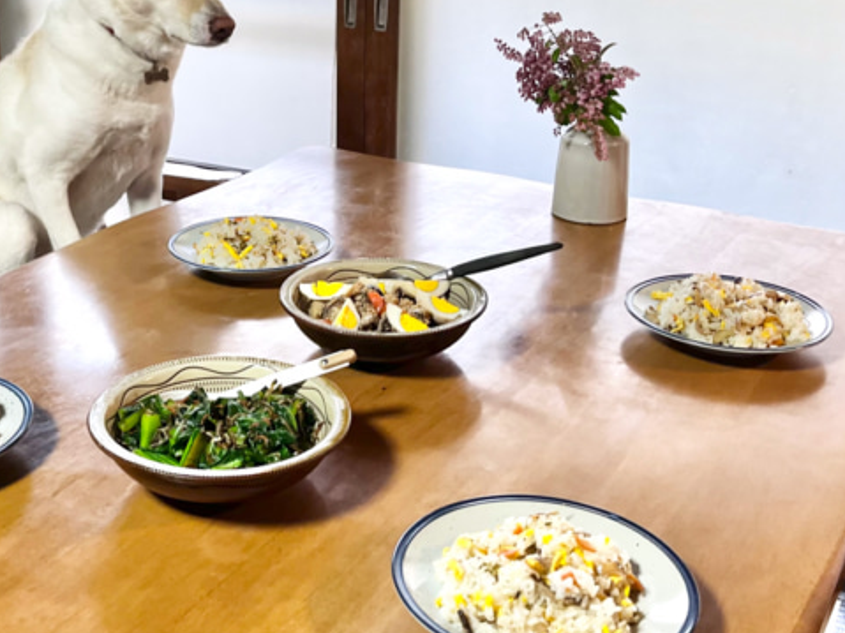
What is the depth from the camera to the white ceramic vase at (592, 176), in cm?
168.8
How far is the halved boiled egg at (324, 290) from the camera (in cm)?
125.3
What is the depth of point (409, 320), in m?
1.166
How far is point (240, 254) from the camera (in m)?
1.491
